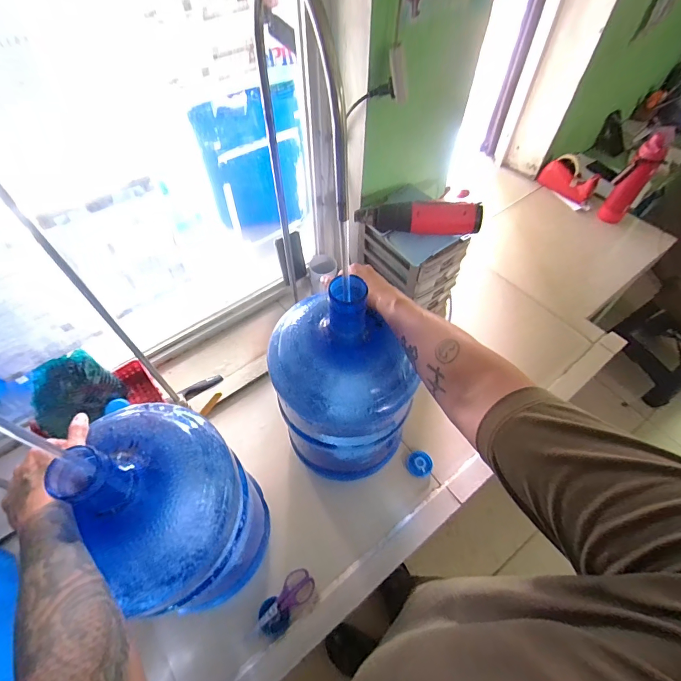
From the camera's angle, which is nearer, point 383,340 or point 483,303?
point 383,340

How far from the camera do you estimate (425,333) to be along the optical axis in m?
0.442

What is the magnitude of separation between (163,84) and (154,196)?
0.621ft

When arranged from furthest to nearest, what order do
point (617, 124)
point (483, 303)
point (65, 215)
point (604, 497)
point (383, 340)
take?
point (617, 124), point (483, 303), point (65, 215), point (383, 340), point (604, 497)

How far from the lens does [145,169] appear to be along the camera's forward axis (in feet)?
2.259

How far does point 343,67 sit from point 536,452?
2.448 feet

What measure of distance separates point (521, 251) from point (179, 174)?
1034 mm

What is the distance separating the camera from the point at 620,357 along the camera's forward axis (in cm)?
169.8

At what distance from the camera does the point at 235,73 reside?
67.2cm

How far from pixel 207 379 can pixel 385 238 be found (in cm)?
54.9

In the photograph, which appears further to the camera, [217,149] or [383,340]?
[217,149]

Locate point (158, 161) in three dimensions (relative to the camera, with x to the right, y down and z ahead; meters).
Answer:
(-0.336, -0.328, 0.695)

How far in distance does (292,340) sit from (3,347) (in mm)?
597

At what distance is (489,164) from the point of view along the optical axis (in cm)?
149.5

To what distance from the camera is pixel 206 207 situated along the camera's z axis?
0.807m

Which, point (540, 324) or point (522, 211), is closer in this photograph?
point (540, 324)

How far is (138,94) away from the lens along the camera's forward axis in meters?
0.611

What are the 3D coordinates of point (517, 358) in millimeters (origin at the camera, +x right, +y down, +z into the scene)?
(536, 56, 1145)

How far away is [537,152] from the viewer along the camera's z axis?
132.7 centimetres

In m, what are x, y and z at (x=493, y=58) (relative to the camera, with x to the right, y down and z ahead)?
(0.522, -0.963, 1.291)

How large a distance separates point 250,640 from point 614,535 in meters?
0.674

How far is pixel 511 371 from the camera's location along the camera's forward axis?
0.352 meters

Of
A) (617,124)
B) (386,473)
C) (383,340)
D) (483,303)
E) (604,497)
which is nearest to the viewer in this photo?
(604,497)
